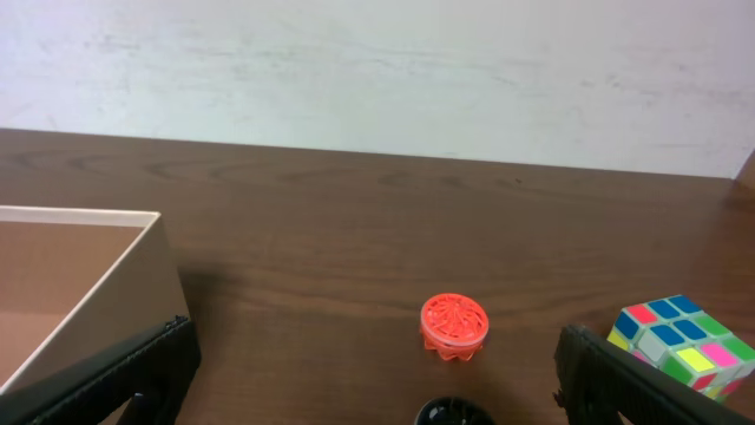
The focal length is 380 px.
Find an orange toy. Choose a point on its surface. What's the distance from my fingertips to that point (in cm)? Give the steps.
Where the fingertips would meet: pixel (373, 351), depth ≈ 9.5 cm
Orange toy: pixel (454, 318), depth ≈ 29.5 cm
Ahead = object depth − fingertip depth = 29.5 − 9.5 = 20.0 cm
Right of the fingertips ≈ 6.2 cm
Down from the fingertips ≈ 4.8 cm
Distance = √(ahead² + right² + down²) = √(20.0² + 6.2² + 4.8²) = 21.5 cm
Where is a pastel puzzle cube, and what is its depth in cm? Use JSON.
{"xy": [669, 334], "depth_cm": 24.7}
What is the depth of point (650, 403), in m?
0.064
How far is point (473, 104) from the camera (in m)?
0.561
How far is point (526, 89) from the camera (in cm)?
54.5
